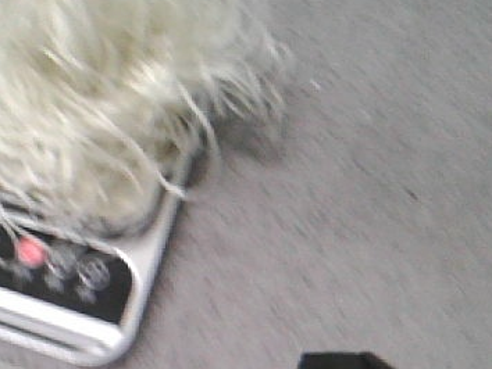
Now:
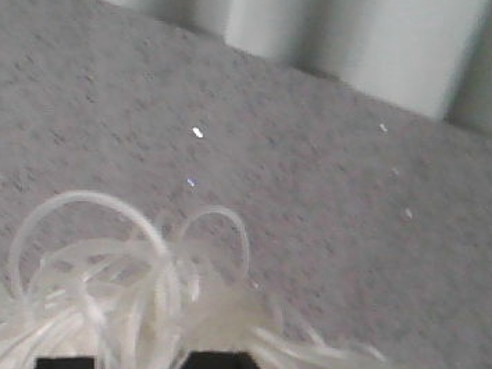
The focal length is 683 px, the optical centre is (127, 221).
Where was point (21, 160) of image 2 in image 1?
out of view
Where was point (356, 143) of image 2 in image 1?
out of view
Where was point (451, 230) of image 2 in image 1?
out of view
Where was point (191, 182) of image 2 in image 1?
out of view
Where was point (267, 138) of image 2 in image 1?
out of view
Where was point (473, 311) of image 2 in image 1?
out of view
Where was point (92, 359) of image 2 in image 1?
on the gripper
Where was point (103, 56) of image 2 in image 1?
out of view
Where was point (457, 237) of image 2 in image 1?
out of view
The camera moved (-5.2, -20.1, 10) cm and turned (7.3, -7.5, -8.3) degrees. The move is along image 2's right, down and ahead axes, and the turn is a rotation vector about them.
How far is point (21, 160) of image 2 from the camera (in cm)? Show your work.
Same point in image 1: out of view, so can't triangulate
Depth: about 47.2 cm
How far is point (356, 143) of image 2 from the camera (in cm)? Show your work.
Same point in image 1: out of view, so can't triangulate
Depth: about 48.8 cm
